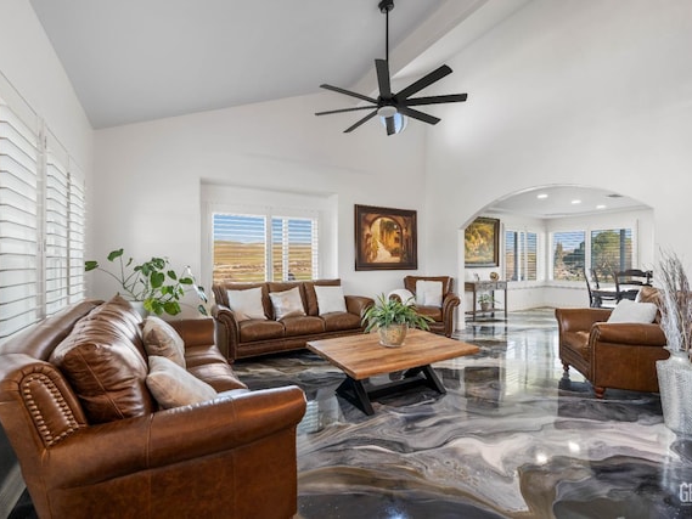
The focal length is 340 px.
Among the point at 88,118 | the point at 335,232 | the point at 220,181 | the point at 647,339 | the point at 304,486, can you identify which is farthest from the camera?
the point at 335,232

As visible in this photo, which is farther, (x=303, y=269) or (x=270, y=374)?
(x=303, y=269)

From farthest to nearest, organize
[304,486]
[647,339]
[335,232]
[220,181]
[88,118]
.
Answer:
[335,232]
[220,181]
[88,118]
[647,339]
[304,486]

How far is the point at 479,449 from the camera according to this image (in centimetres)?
219

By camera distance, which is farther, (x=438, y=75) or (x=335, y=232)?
(x=335, y=232)

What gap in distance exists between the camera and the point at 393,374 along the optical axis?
3.52m

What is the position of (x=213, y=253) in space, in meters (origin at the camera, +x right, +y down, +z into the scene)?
(-1.86, -0.08, 4.73)

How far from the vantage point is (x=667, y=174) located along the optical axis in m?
3.59

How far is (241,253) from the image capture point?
16.1ft

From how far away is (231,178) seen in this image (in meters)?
4.62

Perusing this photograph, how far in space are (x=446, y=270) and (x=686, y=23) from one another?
389cm

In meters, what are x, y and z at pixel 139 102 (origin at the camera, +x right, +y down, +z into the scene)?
(-2.13, -1.62, 3.45)

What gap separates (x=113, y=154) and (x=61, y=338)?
3.20 m

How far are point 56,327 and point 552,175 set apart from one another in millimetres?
5273

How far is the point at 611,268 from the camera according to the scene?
742cm

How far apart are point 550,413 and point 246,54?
160 inches

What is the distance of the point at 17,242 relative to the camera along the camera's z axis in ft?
6.07

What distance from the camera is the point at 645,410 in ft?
9.02

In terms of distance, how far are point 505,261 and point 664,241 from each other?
13.5 feet

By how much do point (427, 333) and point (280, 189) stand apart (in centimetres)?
304

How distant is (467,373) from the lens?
3.58 meters

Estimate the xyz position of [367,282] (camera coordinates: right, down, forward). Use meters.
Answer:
(0.36, 0.39, 5.74)

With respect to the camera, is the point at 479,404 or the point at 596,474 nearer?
the point at 596,474
